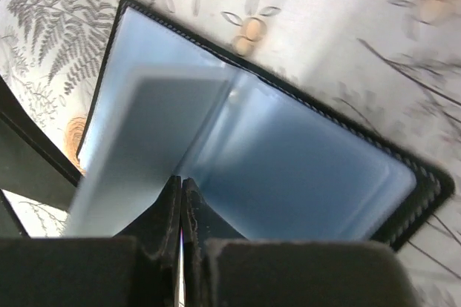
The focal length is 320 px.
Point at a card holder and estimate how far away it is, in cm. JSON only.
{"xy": [302, 178], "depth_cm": 12.1}
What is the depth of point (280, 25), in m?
0.123
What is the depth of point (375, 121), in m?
0.107
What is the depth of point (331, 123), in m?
0.114
